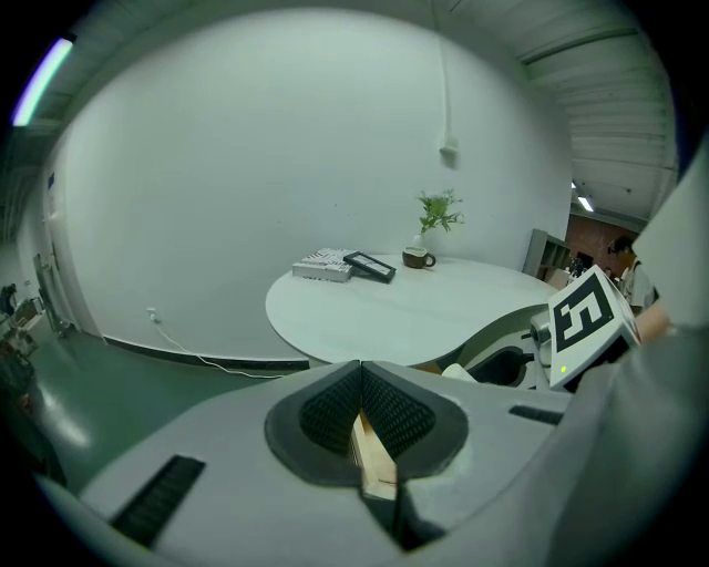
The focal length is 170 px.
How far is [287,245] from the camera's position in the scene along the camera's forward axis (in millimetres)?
701

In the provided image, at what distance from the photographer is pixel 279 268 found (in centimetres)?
73.5

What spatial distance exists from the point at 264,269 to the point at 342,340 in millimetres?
636

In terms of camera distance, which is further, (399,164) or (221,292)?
(221,292)

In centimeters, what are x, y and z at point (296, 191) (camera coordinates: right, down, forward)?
(-24.8, -37.4, 62.2)

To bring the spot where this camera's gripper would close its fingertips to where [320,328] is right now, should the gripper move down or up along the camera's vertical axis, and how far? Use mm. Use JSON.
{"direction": "down", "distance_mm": 29}

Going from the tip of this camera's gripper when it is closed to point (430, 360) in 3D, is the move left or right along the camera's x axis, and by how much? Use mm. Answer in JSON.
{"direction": "right", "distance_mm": 102}

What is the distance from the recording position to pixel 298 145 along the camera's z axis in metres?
0.550

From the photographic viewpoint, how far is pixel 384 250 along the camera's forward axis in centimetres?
79.1

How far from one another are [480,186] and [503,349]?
0.985m

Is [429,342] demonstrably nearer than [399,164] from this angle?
Yes

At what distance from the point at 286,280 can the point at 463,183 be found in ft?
3.137

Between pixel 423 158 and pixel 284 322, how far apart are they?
0.864 meters

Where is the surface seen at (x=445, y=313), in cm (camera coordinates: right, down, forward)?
(19.5, 7.2, 33.6)

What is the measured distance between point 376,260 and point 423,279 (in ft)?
0.563

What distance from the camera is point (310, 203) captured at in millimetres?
652

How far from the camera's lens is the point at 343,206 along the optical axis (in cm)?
68.1

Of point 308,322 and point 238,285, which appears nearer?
point 308,322

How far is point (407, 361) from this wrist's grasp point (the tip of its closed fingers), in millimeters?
143

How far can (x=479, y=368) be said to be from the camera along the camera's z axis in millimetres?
171

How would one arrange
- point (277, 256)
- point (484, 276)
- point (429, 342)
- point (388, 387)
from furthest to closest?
1. point (277, 256)
2. point (484, 276)
3. point (429, 342)
4. point (388, 387)

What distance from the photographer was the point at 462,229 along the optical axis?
81.8 centimetres

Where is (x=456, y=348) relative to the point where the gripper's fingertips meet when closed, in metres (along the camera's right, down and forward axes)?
(0.159, 0.059, 0.133)

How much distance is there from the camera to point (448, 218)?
624 mm

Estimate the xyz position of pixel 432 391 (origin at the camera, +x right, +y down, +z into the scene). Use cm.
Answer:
(3.2, 4.6, 5.8)

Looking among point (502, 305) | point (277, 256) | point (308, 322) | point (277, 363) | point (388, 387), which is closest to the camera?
point (388, 387)

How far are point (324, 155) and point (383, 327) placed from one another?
0.690m
